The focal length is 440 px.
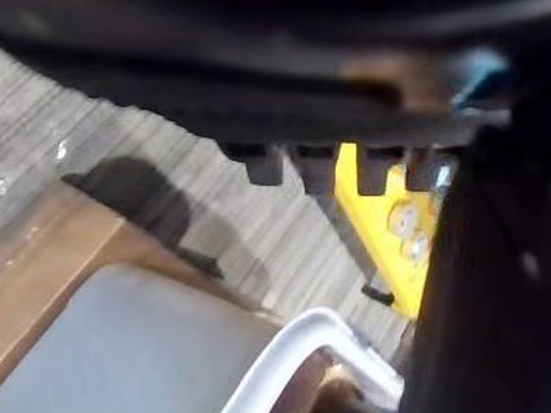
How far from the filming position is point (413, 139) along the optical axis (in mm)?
71

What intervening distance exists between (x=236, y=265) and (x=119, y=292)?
60.1cm

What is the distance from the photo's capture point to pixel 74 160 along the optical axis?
2.522 ft

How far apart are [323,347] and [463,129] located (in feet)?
1.23

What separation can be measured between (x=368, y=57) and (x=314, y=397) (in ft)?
1.22

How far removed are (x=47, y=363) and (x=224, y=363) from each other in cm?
25.0

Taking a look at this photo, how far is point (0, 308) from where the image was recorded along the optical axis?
0.61 m

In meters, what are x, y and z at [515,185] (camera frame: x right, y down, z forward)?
(0.025, -0.002, 0.043)

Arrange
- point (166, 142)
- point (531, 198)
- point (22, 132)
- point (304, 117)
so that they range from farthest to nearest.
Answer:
1. point (166, 142)
2. point (22, 132)
3. point (304, 117)
4. point (531, 198)

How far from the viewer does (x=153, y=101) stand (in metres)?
0.07

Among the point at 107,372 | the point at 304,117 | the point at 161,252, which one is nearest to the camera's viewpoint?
the point at 304,117

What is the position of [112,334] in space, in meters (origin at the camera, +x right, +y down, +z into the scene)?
(-0.164, 0.132, 0.483)

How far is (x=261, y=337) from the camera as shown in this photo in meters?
0.38

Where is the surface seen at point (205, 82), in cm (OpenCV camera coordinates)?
(-0.9, -1.6, 5.9)

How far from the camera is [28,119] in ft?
2.33

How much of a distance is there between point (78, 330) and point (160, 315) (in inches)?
4.76

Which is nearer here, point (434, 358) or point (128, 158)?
point (434, 358)

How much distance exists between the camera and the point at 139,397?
1.338 ft

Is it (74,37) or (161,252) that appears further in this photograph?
(161,252)

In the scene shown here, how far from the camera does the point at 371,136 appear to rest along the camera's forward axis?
0.241ft

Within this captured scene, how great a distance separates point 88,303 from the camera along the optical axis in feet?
1.77

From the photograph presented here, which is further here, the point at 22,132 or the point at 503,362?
the point at 22,132

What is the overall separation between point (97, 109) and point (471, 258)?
0.80m
